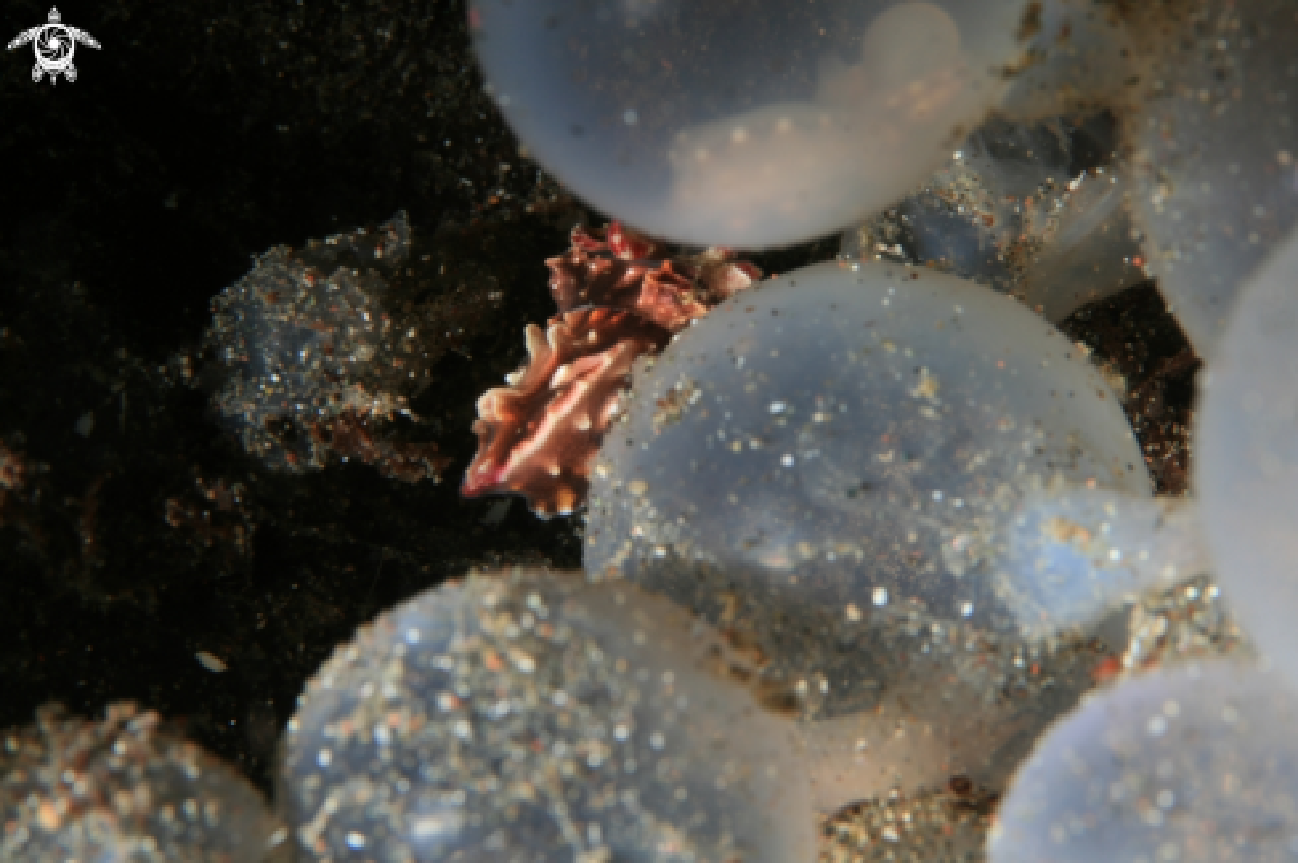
Estimate the distance between the camera and the translucent egg at pixel <866, 508>. Answer: 23 mm.
Estimate the distance between the camera and the flamboyant cuttlefish. Answer: 29 mm.
Estimate the distance between the camera and point <744, 205>. Answer: 24 mm.
Estimate the distance between the camera and point <1193, 272>. Answer: 23 mm.
Estimate the distance between the camera and point <386, 147>. Answer: 30 mm.
Estimate the distance between the camera and point <975, 558>. Answer: 24 mm.
I need the actual distance from the translucent egg at pixel <866, 508> to the flamboyant cuttlefish at pixel <587, 359>, not the on-screen one. Answer: 9 mm.
